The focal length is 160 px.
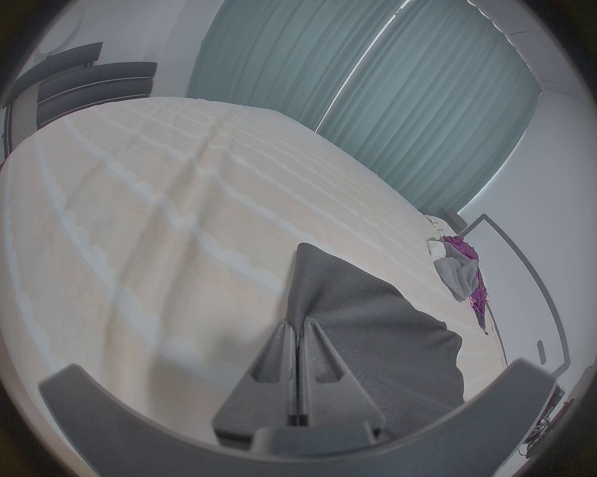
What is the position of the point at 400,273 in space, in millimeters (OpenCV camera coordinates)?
(180, 61, 252)

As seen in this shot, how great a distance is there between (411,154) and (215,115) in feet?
5.10

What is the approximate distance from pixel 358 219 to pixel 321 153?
14.85 inches

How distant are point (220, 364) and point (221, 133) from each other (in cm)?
37.0

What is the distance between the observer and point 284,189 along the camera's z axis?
0.782 ft

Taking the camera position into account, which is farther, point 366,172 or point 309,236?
point 366,172

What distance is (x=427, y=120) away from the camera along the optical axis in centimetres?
93.7

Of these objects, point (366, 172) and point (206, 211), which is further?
point (366, 172)

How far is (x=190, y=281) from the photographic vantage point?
9.7 centimetres

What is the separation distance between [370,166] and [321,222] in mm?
1442

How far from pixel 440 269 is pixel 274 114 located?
1.16 metres

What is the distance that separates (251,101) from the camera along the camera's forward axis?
4.034 feet

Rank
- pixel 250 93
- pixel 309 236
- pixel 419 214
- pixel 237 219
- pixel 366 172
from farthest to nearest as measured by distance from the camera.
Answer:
pixel 250 93 → pixel 419 214 → pixel 366 172 → pixel 309 236 → pixel 237 219

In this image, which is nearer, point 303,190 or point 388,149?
point 303,190

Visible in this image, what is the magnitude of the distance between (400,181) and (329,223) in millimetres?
1546

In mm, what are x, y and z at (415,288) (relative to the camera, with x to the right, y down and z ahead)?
(218, 91, 250)

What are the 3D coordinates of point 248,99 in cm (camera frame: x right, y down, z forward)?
(-48.0, -135.3, 122.1)

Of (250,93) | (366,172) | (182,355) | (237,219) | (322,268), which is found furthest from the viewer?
(250,93)

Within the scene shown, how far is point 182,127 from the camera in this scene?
0.22 metres

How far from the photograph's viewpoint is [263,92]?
115.6 cm

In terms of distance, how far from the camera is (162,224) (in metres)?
0.11

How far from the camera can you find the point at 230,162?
0.21 m

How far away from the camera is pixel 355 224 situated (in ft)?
0.93
